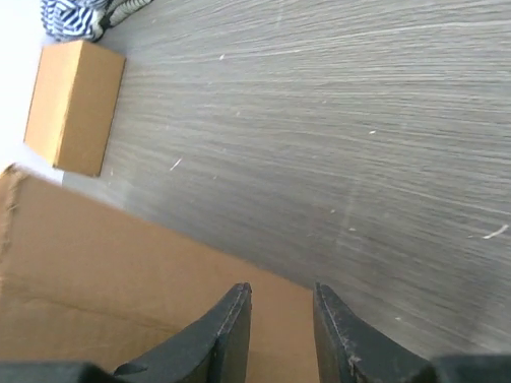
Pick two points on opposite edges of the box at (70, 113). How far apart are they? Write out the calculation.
Real size: about 17.9 cm
Edge pixels: (59, 167), (86, 41)
Apparent size = sqrt((86 - 59)^2 + (167 - 41)^2) = 129 px
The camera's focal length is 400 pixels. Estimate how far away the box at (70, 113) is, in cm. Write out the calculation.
Distance = focal length * real size / apparent size = 400 * 17.9 / 129 = 55.5 cm
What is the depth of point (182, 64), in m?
0.456
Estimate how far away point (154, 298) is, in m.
0.166
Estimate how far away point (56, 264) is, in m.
0.140
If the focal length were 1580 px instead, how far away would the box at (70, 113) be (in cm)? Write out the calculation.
Distance = focal length * real size / apparent size = 1580 * 17.9 / 129 = 219.2 cm
